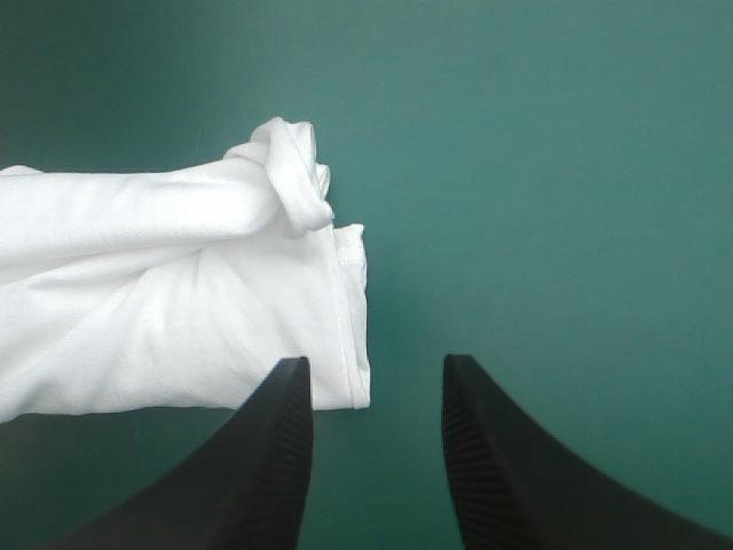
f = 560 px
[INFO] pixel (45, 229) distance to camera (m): 0.251
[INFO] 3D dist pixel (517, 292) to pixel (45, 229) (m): 0.227
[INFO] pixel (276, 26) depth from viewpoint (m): 0.296
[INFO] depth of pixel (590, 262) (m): 0.299
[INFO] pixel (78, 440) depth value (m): 0.287
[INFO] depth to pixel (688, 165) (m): 0.302
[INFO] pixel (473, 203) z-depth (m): 0.297
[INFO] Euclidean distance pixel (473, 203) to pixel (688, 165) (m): 0.116
